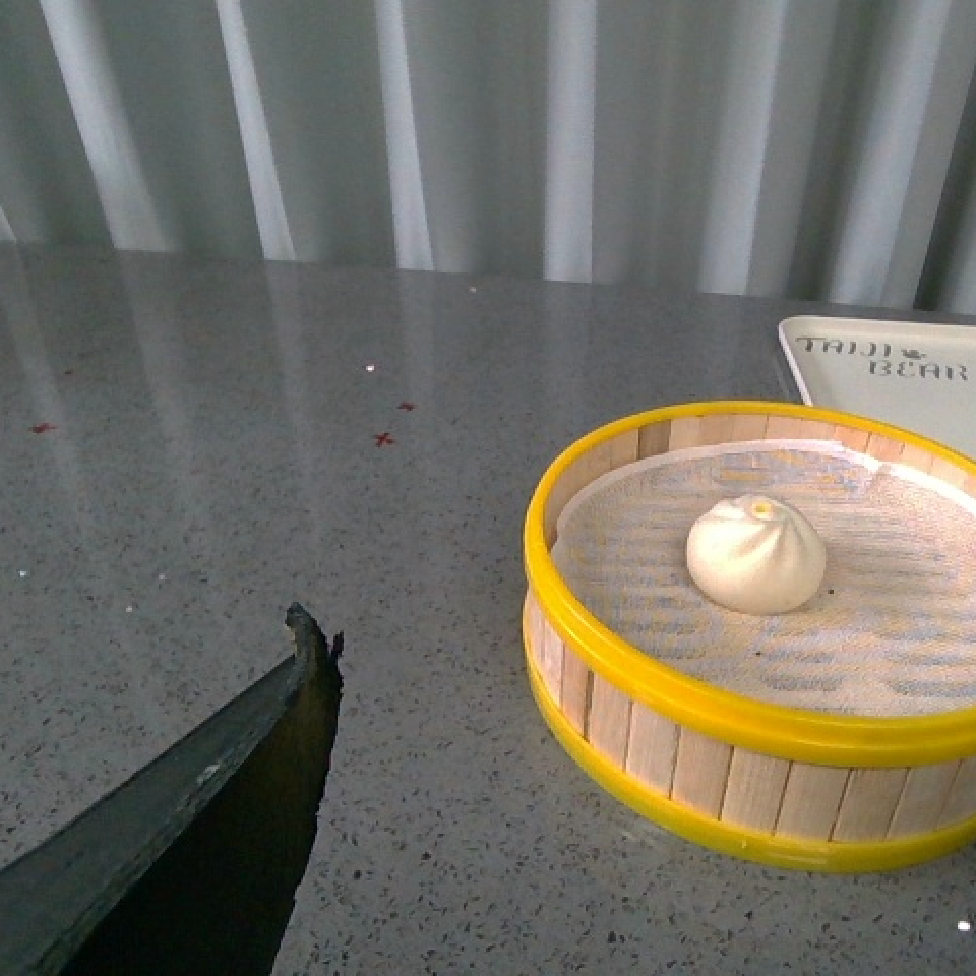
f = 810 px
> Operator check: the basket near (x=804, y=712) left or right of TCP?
right
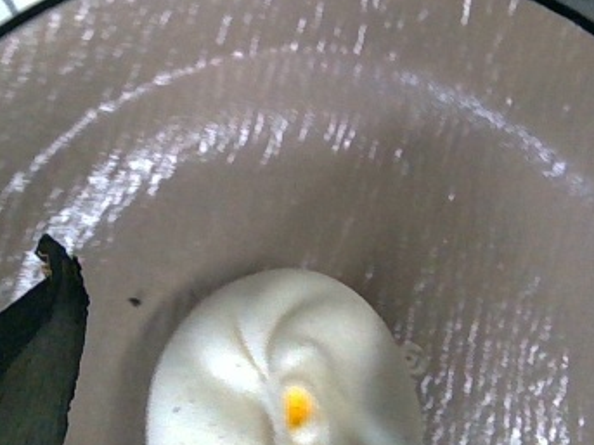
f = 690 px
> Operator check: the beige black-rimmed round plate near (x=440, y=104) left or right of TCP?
right
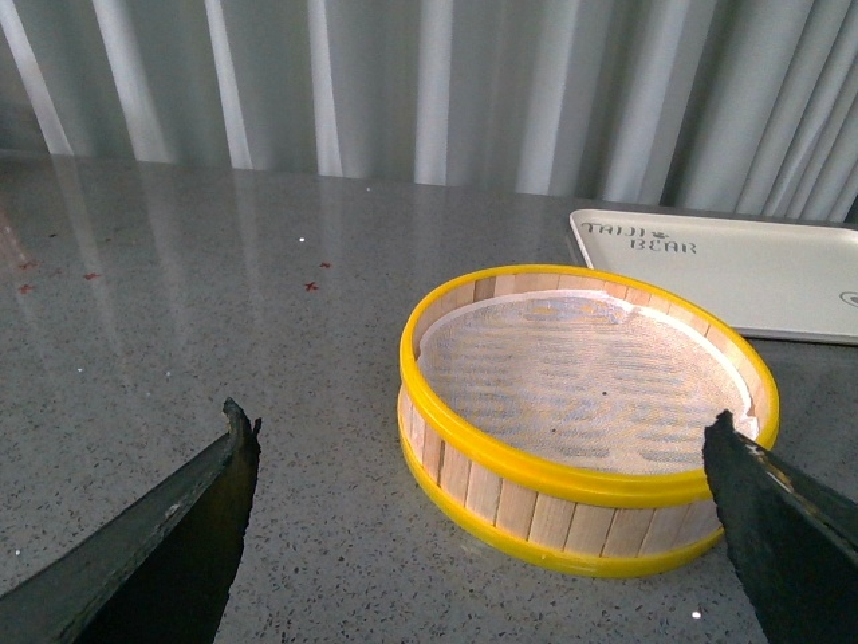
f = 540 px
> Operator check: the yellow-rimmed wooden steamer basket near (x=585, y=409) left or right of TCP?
right
